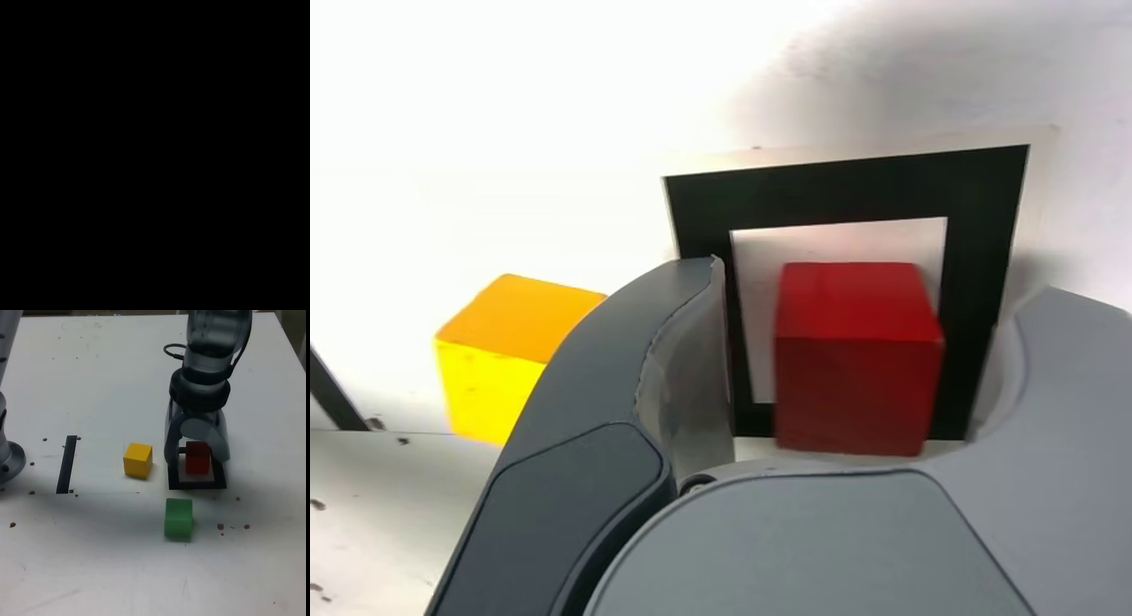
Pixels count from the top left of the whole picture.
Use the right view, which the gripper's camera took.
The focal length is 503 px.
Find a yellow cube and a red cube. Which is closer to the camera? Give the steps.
Yellow cube: at (503, 345), depth ~ 14.7 cm
Red cube: at (857, 355), depth ~ 12.1 cm
Depths: 12.1 < 14.7
Answer: red cube
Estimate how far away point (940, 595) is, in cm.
4.8
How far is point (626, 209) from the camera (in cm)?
15.4
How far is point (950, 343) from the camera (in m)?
0.161
